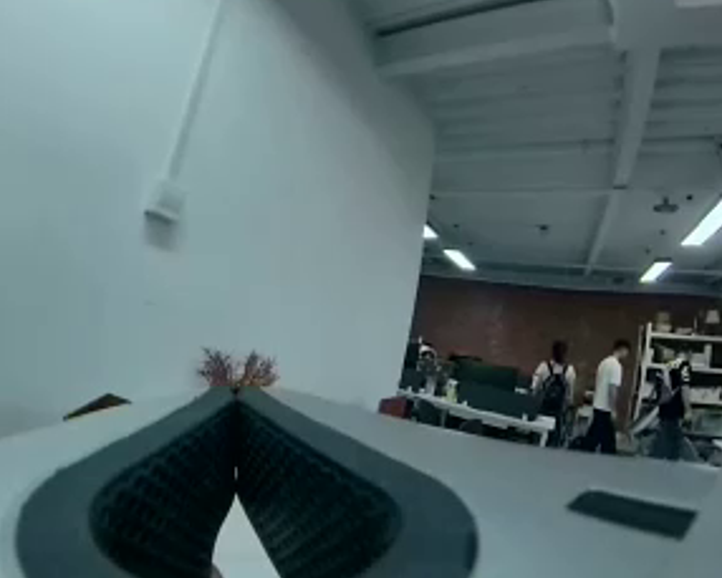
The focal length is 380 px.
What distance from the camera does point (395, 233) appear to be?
88.85 inches

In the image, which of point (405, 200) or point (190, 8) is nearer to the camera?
point (190, 8)

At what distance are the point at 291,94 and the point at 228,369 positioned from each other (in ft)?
3.219

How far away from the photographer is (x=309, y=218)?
145.7 cm

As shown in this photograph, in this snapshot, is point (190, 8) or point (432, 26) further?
point (432, 26)

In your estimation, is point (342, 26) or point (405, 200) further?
point (405, 200)

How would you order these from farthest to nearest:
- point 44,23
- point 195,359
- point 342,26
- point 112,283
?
point 342,26, point 195,359, point 112,283, point 44,23

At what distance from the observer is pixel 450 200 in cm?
426.6

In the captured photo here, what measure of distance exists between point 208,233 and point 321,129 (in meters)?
0.725

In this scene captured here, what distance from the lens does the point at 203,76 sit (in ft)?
2.917

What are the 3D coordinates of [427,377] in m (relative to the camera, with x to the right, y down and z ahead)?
(0.785, 1.022, 4.660)

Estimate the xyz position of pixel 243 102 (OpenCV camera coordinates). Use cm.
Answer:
(-34.4, -58.3, 104.9)

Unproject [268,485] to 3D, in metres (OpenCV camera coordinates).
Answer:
(-0.022, 0.054, 0.099)

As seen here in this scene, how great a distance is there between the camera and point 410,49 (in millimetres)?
1771

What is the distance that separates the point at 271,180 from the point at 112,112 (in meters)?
0.612

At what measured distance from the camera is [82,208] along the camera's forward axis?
66.0 cm

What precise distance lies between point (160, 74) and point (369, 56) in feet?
4.422

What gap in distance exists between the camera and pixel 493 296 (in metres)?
5.572

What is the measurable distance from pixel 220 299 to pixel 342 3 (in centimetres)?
148.4

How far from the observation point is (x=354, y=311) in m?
1.924

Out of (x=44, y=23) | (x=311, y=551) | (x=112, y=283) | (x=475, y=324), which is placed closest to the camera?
(x=311, y=551)

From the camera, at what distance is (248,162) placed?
1.114 m

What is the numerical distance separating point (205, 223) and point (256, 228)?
0.726ft
